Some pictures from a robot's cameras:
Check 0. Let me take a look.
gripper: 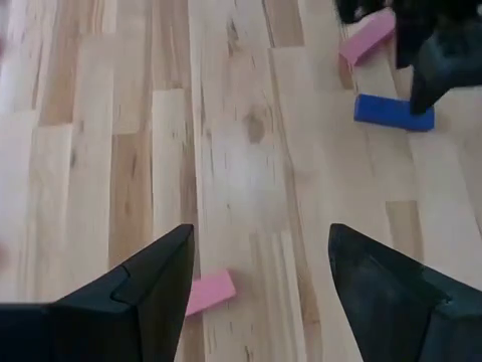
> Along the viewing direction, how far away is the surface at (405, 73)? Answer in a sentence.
Measured from the camera, the surface at (405, 73) is 35.8cm away.
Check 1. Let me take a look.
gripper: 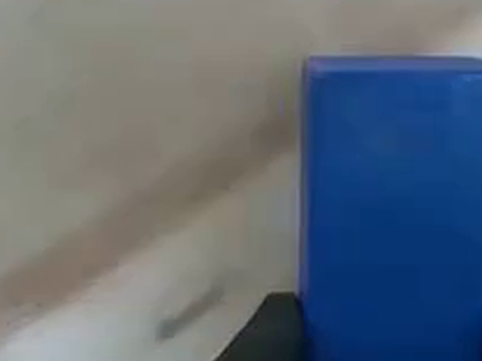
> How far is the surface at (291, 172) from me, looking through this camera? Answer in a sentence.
As far as I can tell, the surface at (291, 172) is 10.0cm from the camera.
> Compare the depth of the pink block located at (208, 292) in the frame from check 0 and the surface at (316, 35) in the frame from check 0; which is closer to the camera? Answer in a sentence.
Measured from the camera, the closer of the pink block located at (208, 292) in the frame from check 0 and the surface at (316, 35) in the frame from check 0 is the pink block located at (208, 292) in the frame from check 0.
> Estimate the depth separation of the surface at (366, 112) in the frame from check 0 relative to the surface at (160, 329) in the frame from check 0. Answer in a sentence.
The depth of the surface at (366, 112) in the frame from check 0 exceeds that of the surface at (160, 329) in the frame from check 0 by 26.2cm.
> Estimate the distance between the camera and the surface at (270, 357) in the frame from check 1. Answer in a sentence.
The depth of the surface at (270, 357) in the frame from check 1 is 8.2cm.
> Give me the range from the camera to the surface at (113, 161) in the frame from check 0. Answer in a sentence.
From the lens, the surface at (113, 161) in the frame from check 0 is about 33.5cm away.
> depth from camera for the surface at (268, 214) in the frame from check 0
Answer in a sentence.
The camera is separated from the surface at (268, 214) in the frame from check 0 by 31.5cm.
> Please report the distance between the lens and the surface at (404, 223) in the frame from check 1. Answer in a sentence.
Relative to the camera, the surface at (404, 223) in the frame from check 1 sits at a depth of 8.8cm.
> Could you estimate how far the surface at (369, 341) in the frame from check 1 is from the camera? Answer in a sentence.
The z-distance from the camera to the surface at (369, 341) in the frame from check 1 is 9.2cm.
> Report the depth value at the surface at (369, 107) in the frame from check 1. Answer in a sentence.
The z-distance from the camera to the surface at (369, 107) in the frame from check 1 is 8.5cm.
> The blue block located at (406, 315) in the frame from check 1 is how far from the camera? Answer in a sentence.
The blue block located at (406, 315) in the frame from check 1 appears at a camera distance of 9.1cm.
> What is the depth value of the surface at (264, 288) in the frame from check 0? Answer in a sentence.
Relative to the camera, the surface at (264, 288) in the frame from check 0 sits at a depth of 29.6cm.
